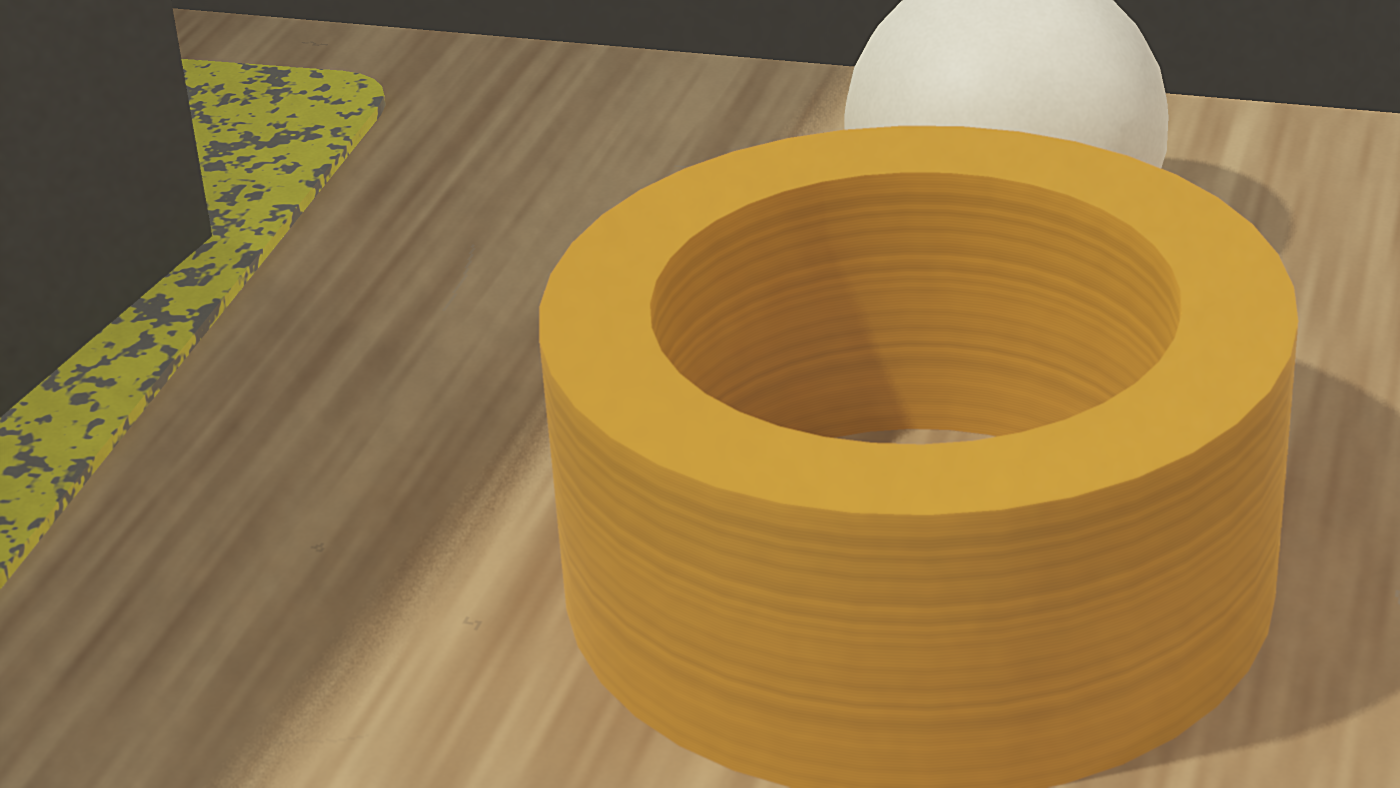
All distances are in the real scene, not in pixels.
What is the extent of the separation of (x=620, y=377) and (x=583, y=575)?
0.03 meters

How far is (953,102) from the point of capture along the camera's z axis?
0.44 metres

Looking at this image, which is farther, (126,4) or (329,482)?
(126,4)

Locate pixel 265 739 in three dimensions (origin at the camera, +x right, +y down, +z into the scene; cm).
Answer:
(-6.2, 5.0, 37.6)

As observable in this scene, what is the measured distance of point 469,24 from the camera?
70.6 cm

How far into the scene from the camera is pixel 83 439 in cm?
44.1

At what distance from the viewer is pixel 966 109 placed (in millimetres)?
437

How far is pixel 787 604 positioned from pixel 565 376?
0.154ft

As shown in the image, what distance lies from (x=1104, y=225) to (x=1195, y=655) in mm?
71

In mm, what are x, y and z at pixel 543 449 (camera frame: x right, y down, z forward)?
(-26, 9, 436)

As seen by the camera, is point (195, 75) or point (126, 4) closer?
point (126, 4)

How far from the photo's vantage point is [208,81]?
1.824 feet

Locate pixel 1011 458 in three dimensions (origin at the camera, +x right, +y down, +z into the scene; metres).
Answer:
(0.041, 0.008, 0.341)

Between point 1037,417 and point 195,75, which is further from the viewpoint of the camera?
point 195,75

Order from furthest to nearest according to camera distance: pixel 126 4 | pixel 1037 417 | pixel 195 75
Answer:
1. pixel 195 75
2. pixel 126 4
3. pixel 1037 417

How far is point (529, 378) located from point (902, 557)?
0.436ft

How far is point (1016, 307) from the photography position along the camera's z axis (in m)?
0.42

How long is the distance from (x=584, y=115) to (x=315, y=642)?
17.5 cm

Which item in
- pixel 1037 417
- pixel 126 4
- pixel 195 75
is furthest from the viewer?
pixel 195 75

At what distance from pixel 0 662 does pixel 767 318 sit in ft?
0.42

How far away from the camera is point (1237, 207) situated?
1.614 feet

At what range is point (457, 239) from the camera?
49.7 cm

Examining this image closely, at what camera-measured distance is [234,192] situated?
1.683 ft
